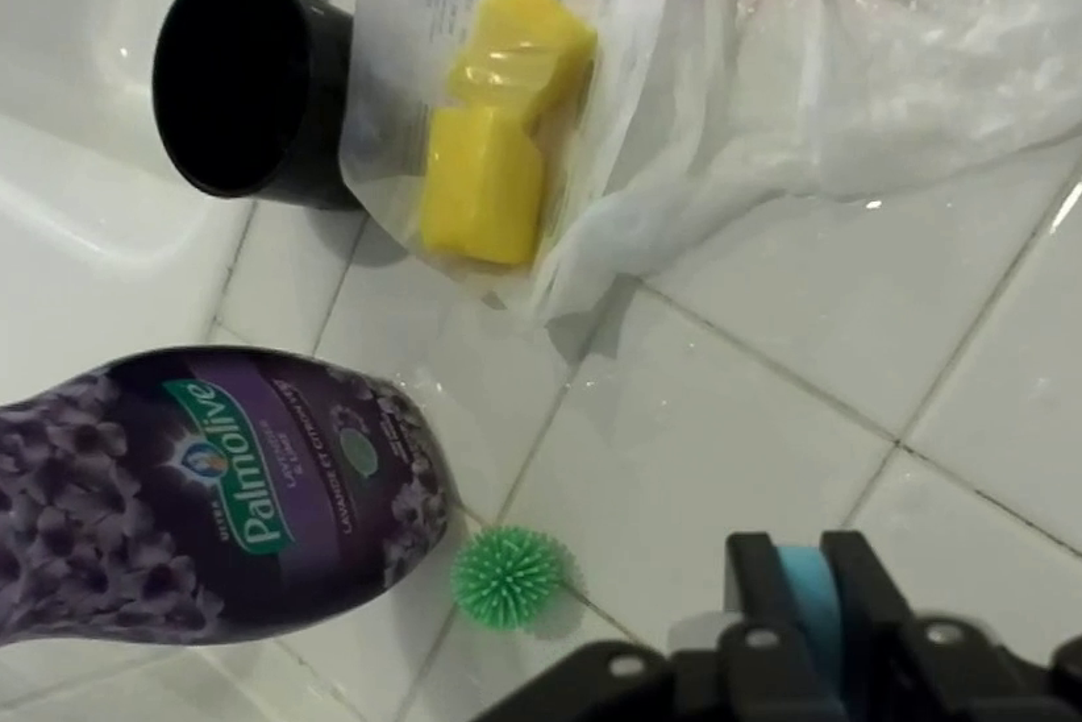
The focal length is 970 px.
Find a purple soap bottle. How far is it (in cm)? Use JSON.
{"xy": [194, 501], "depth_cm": 28.0}
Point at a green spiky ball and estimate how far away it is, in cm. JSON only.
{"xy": [510, 563], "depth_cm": 34.1}
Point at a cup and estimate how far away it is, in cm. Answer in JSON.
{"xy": [253, 53], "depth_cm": 34.5}
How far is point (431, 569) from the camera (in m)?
0.393
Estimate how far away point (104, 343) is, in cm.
46.6
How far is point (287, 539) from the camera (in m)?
0.305
